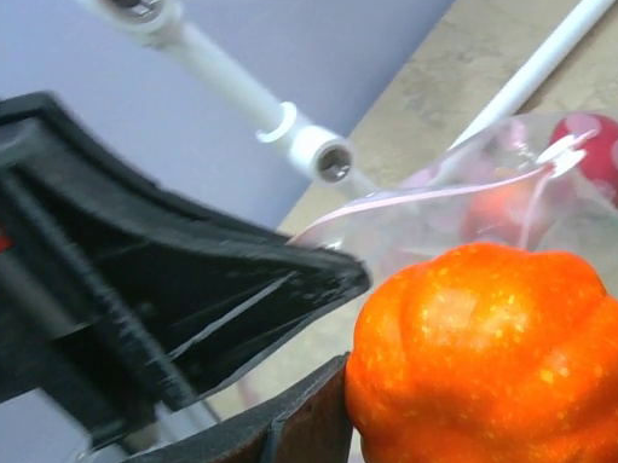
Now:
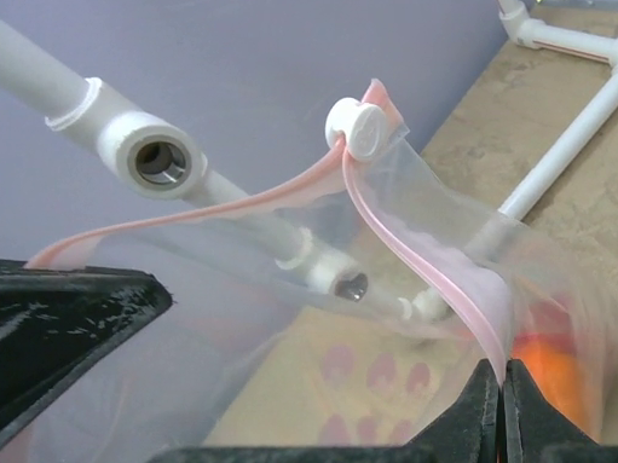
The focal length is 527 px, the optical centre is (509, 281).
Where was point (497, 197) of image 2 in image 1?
[485, 99]
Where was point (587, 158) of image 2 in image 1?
[577, 59]
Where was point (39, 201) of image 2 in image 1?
[9, 73]
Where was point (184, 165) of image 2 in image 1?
out of view
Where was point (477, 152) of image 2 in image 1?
[466, 57]
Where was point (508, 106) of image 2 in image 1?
[499, 10]
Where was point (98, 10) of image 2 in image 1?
out of view
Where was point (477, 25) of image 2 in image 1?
out of view
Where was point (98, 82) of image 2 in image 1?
out of view
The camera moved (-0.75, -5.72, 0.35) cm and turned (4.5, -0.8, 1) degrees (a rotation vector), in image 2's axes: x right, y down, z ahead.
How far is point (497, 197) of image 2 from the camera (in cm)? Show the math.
Same point in image 1: (485, 99)
Lens distortion: small
Without the rotation = (485, 99) rotated by (-4.5, 0.8, -1) degrees = (490, 145)
Disparity in y = 145 - 197 = -52 px
Pixels from centre = 145 - 281 = -136 px
Depth = (focal length * move down - pixels from centre * move ahead) / disparity = (527 * (-5.72) - (-136) * 0.35) / (-52) = (-3014.44 - (-47.6)) / (-52) = -2966.84 / (-52) = 57.1 cm
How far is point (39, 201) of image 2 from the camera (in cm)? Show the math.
Same point in image 1: (9, 73)
Lens distortion: too large to triangulate
Depth by eye ≈ 41.5 cm
